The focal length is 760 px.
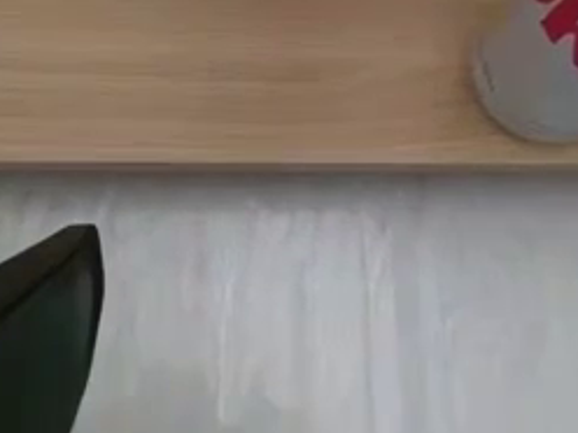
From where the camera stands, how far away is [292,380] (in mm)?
330

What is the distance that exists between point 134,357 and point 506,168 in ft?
0.576

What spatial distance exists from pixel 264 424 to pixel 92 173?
0.435ft

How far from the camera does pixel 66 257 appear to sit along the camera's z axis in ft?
0.304

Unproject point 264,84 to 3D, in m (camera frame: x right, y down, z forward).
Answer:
(-0.010, -0.054, 0.306)

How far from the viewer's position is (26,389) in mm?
83

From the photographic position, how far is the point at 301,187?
353 mm

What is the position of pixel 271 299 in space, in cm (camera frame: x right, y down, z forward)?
(-0.8, 3.6, 33.8)

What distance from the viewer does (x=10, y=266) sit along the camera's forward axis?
91mm

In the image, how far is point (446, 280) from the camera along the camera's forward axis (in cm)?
35.3

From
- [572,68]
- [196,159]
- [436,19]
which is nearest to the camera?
[572,68]

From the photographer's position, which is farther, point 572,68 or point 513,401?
point 513,401

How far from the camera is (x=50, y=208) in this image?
1.089ft

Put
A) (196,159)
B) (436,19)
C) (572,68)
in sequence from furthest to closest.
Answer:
1. (436,19)
2. (196,159)
3. (572,68)

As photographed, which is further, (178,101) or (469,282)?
(469,282)

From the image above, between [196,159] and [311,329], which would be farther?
[311,329]

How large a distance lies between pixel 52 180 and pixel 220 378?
0.374ft

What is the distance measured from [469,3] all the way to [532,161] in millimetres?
76

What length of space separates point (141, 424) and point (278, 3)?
7.27 inches

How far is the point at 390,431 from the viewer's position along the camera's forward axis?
332mm

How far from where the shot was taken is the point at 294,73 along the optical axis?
12.20 inches

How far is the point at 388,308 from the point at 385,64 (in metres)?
0.109

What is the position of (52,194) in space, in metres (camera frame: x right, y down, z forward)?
(-0.105, -0.010, 0.334)
